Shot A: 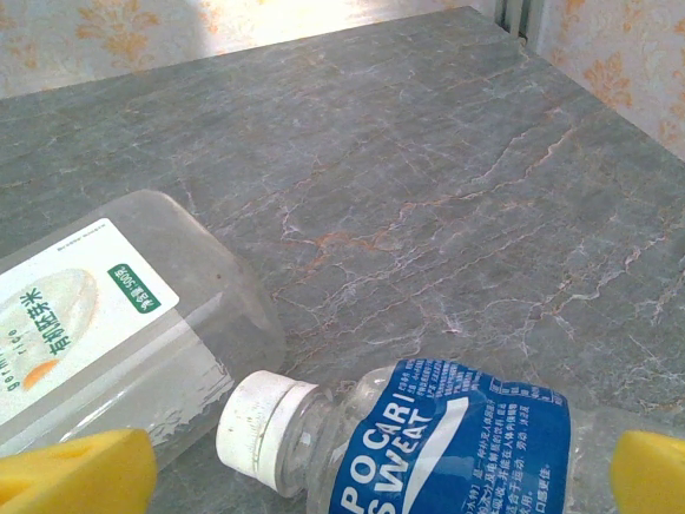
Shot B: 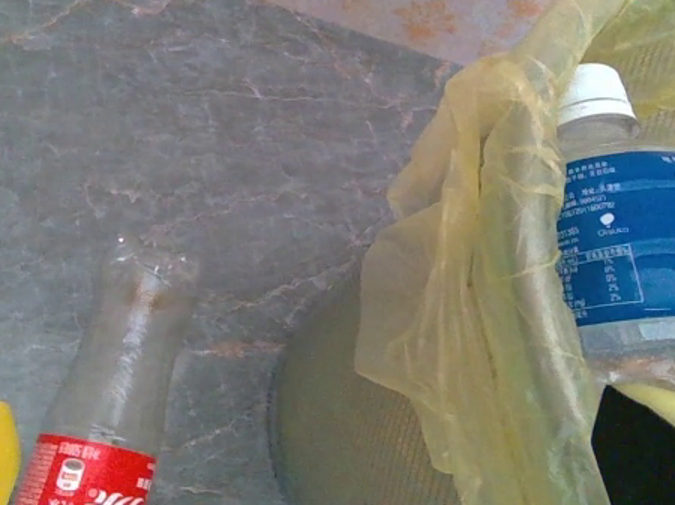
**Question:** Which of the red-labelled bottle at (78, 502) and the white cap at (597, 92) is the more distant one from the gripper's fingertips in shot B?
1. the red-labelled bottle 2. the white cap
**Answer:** 1

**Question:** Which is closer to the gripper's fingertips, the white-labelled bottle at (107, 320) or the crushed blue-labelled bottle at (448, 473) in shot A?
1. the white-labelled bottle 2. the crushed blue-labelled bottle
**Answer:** 2

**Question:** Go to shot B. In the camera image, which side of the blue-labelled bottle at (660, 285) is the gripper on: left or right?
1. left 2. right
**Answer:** 1

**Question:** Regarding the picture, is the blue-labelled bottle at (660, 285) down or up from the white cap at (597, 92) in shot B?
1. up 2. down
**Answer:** 2

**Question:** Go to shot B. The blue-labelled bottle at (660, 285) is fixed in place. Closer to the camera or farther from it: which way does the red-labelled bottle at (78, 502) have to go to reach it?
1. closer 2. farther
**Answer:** 1

